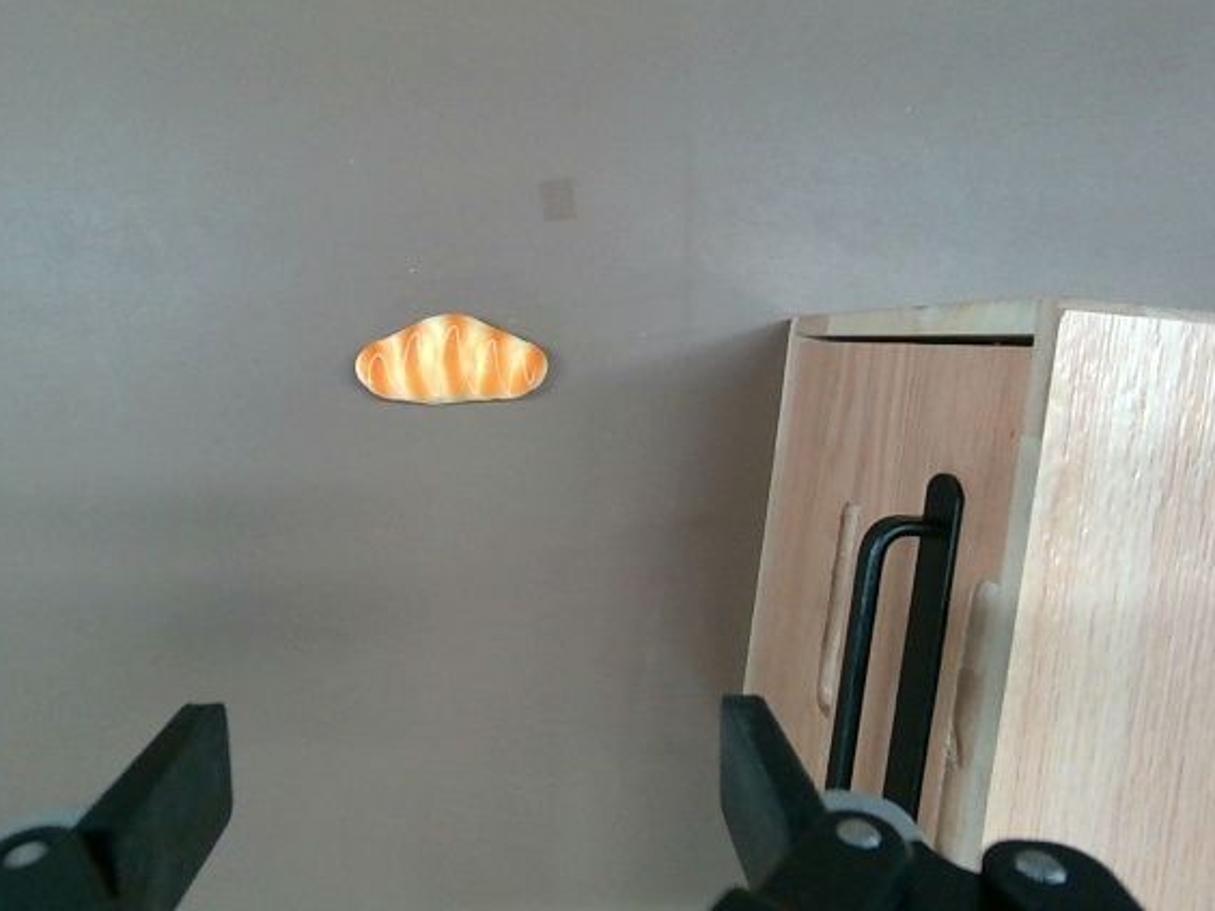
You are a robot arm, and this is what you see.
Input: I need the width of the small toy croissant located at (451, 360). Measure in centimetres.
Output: About 6.4 cm, judging by the image.
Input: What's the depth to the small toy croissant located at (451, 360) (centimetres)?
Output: It's 58.3 cm away.
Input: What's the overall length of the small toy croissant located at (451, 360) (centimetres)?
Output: 13.6 cm.
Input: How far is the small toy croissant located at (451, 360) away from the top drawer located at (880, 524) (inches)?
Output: Around 12.4 in, point to point.
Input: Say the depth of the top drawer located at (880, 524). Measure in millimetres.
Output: That's 363 mm.
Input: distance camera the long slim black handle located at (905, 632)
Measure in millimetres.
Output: It's about 399 mm away.
